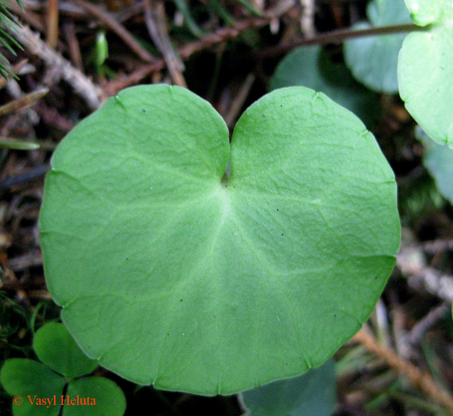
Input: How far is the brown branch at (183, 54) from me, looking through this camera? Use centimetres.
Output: 7.9 centimetres
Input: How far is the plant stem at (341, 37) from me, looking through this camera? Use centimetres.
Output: 7.9 centimetres
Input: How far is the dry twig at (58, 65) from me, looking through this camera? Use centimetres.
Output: 7.2 centimetres
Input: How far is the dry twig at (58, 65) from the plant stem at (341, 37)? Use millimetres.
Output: 39 millimetres
